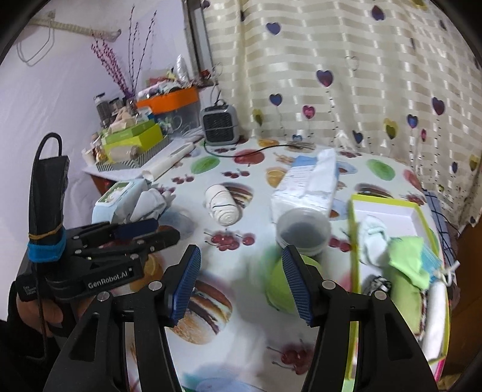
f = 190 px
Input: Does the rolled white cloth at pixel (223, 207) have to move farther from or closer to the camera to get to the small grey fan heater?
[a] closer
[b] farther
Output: [b] farther
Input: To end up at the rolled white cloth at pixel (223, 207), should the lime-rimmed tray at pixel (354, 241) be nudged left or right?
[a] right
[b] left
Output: [b] left
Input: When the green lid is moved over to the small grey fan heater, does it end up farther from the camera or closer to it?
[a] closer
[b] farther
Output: [b] farther
